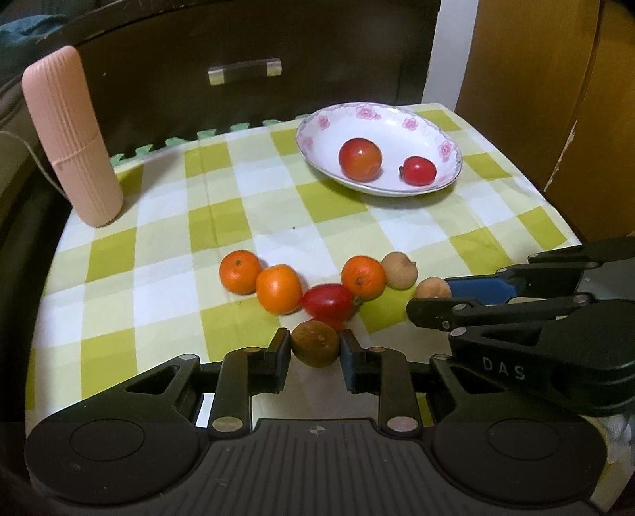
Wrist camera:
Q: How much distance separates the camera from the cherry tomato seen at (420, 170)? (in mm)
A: 274 mm
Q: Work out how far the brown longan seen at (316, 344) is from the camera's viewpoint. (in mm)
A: 144 mm
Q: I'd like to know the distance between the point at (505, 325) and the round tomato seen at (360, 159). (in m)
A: 0.213 m
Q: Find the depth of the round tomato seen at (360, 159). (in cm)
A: 26.8 cm
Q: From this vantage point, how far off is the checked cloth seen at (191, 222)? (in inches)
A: 10.4 in
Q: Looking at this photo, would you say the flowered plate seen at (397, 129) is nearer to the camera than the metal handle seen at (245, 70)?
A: no
